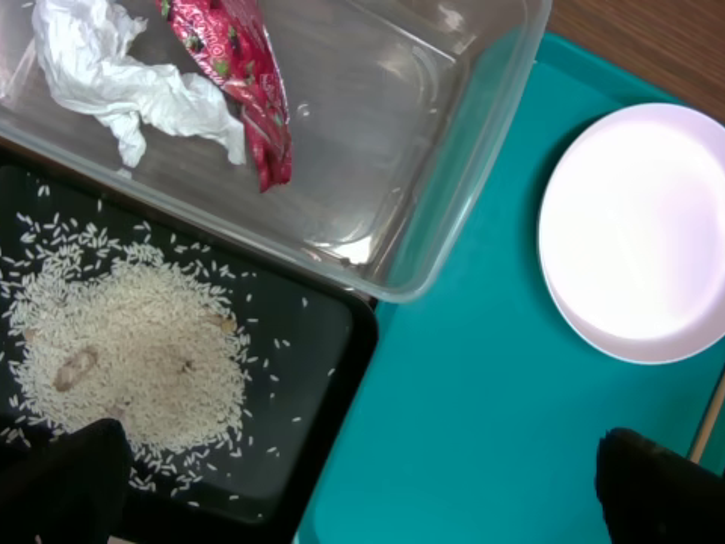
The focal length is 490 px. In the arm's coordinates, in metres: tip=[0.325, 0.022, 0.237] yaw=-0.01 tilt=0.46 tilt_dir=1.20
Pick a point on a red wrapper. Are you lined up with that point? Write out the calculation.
Red wrapper: at (218, 24)
Spot straight below the gripper: (304, 311)
Error right in the image ≈ -0.052 m
Error up in the image ≈ 0.171 m
Image right, in the arm's axes = (cos(yaw), sin(yaw)) = (cos(-0.01), sin(-0.01)) = (1.000, -0.010)
Image up, in the arm's axes = (-sin(yaw), cos(yaw)) = (0.010, 1.000)
Move = error right × image right + error up × image up = -0.052 × (1.000, -0.010) + 0.171 × (0.010, 1.000) = (-0.050, 0.172) m
Goal = tip + move = (0.325, 0.022) + (-0.050, 0.172) = (0.275, 0.194) m
Length of the move = √((-0.050)² + 0.172²) = 0.179 m
Lined up (within 0.02 m)? 0.179 ≥ 0.02, so no
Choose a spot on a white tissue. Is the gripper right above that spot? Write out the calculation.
White tissue: at (117, 89)
Spot straight below the gripper: (304, 311)
Error right in the image ≈ -0.105 m
Error up in the image ≈ 0.130 m
Image right, in the arm's axes = (cos(yaw), sin(yaw)) = (cos(-0.01), sin(-0.01)) = (1.000, -0.010)
Image up, in the arm's axes = (-sin(yaw), cos(yaw)) = (0.010, 1.000)
Move = error right × image right + error up × image up = -0.105 × (1.000, -0.010) + 0.130 × (0.010, 1.000) = (-0.104, 0.131) m
Goal = tip + move = (0.325, 0.022) + (-0.104, 0.131) = (0.221, 0.153) m
Length of the move = √((-0.104)² + 0.131²) = 0.167 m
Lined up (within 0.02 m)? 0.167 ≥ 0.02, so no
